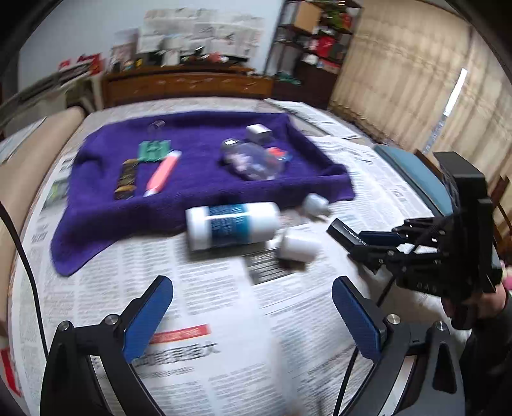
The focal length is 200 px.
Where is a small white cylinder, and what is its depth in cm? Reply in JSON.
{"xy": [299, 246], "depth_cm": 16.2}
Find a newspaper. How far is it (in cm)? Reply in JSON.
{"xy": [251, 335], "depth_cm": 13.0}
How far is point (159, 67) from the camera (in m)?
1.253
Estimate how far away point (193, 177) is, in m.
0.222
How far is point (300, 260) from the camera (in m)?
0.172
